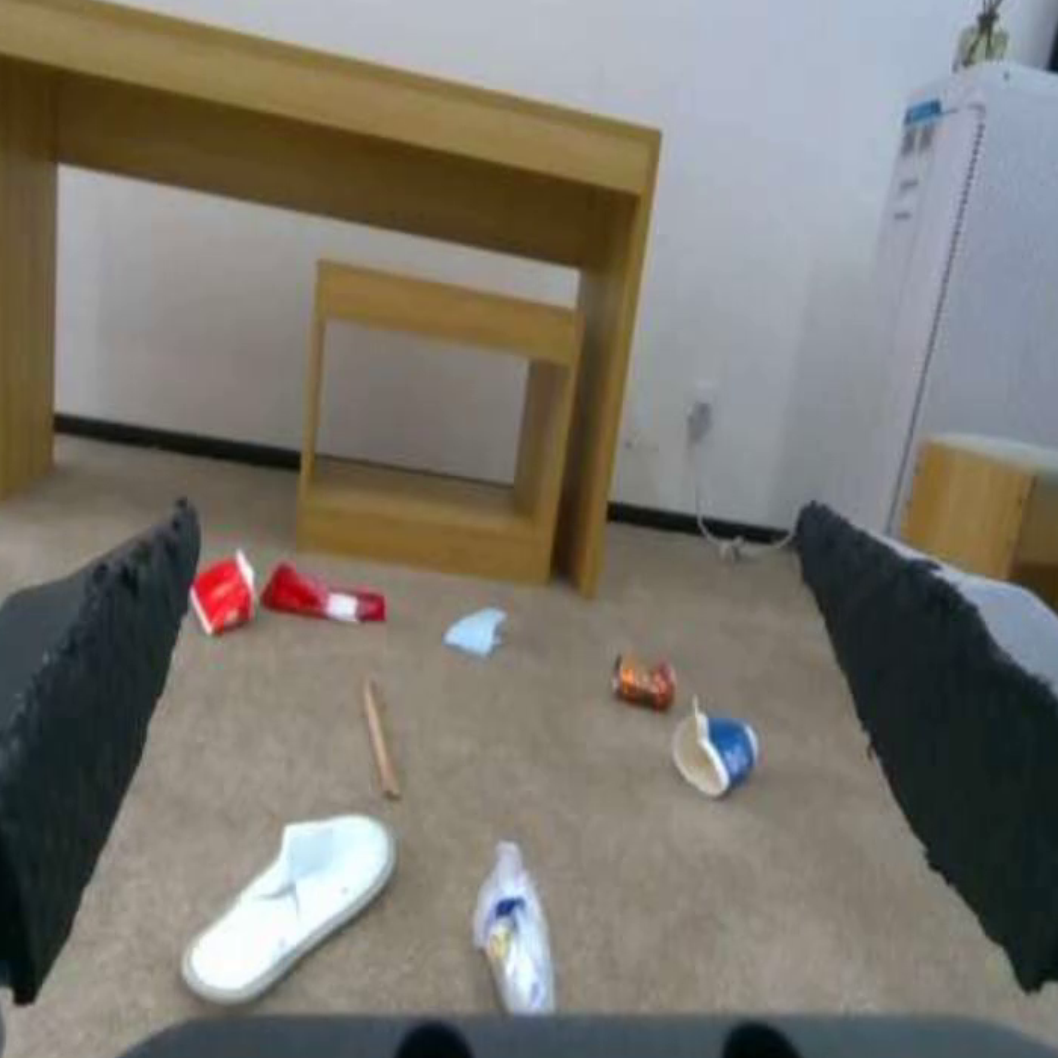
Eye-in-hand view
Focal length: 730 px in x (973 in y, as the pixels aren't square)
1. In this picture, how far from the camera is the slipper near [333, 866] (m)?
Looks like 0.749 metres.
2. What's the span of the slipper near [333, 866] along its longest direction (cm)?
23.6 centimetres, roughly.
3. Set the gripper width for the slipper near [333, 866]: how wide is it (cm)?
8.6 centimetres, roughly.
